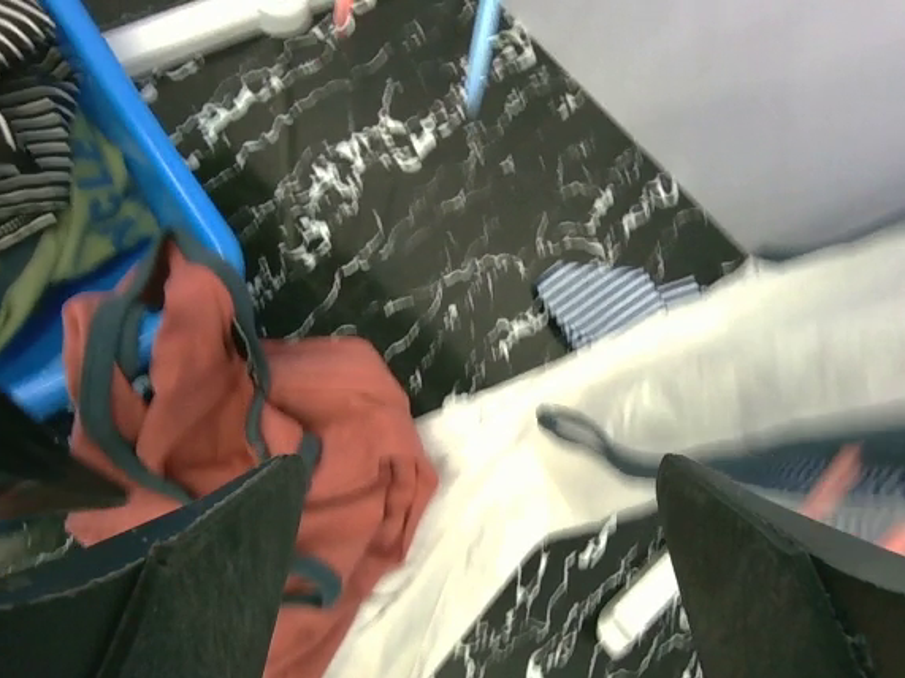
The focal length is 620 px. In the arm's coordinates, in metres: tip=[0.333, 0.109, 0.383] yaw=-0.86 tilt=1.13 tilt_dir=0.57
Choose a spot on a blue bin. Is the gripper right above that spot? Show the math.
Blue bin: pixel (24, 355)
Spot straight below the gripper: (362, 514)
Offset right in the picture ≈ -0.239 m
Offset up in the picture ≈ 0.111 m
Picture right, in the arm's axes = (cos(yaw), sin(yaw)) = (cos(-0.86), sin(-0.86)) = (0.652, -0.758)
Picture up, in the arm's axes = (-sin(yaw), cos(yaw)) = (0.758, 0.652)
Move = offset right × picture right + offset up × picture up = -0.239 × (0.652, -0.758) + 0.111 × (0.758, 0.652) = (-0.072, 0.254) m
Goal = tip + move = (0.333, 0.109) + (-0.072, 0.254) = (0.261, 0.363) m
Length of the move = √((-0.072)² + 0.254²) = 0.264 m
Lined up (within 0.02 m)? 0.264 ≥ 0.02, so no
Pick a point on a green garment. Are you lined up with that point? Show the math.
Green garment: pixel (105, 222)
Spot straight below the gripper: (362, 514)
Offset right in the picture ≈ -0.190 m
Offset up in the picture ≈ 0.205 m
Picture right, in the arm's axes = (cos(yaw), sin(yaw)) = (cos(-0.86), sin(-0.86)) = (0.652, -0.758)
Picture up, in the arm's axes = (-sin(yaw), cos(yaw)) = (0.758, 0.652)
Move = offset right × picture right + offset up × picture up = -0.190 × (0.652, -0.758) + 0.205 × (0.758, 0.652) = (0.032, 0.278) m
Goal = tip + move = (0.333, 0.109) + (0.032, 0.278) = (0.365, 0.387) m
Length of the move = √(0.032² + 0.278²) = 0.280 m
Lined up (within 0.02 m)? 0.280 ≥ 0.02, so no
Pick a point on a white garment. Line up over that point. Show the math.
White garment: pixel (840, 331)
Spot straight below the gripper: (362, 514)
Offset right in the picture ≈ 0.169 m
Offset up in the picture ≈ 0.066 m
Picture right, in the arm's axes = (cos(yaw), sin(yaw)) = (cos(-0.86), sin(-0.86)) = (0.652, -0.758)
Picture up, in the arm's axes = (-sin(yaw), cos(yaw)) = (0.758, 0.652)
Move = offset right × picture right + offset up × picture up = 0.169 × (0.652, -0.758) + 0.066 × (0.758, 0.652) = (0.160, -0.085) m
Goal = tip + move = (0.333, 0.109) + (0.160, -0.085) = (0.493, 0.024) m
Length of the move = √(0.160² + (-0.085)²) = 0.181 m
Lined up before the move (within 0.02 m)? 0.181 ≥ 0.02, so no
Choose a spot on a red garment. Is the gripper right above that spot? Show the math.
Red garment: pixel (333, 388)
Spot straight below the gripper: (362, 514)
Offset right in the picture ≈ -0.024 m
Offset up in the picture ≈ 0.090 m
Picture right, in the arm's axes = (cos(yaw), sin(yaw)) = (cos(-0.86), sin(-0.86)) = (0.652, -0.758)
Picture up, in the arm's axes = (-sin(yaw), cos(yaw)) = (0.758, 0.652)
Move = offset right × picture right + offset up × picture up = -0.024 × (0.652, -0.758) + 0.090 × (0.758, 0.652) = (0.053, 0.077) m
Goal = tip + move = (0.333, 0.109) + (0.053, 0.077) = (0.386, 0.186) m
Length of the move = √(0.053² + 0.077²) = 0.093 m
Lined up (within 0.02 m)? 0.093 ≥ 0.02, so no
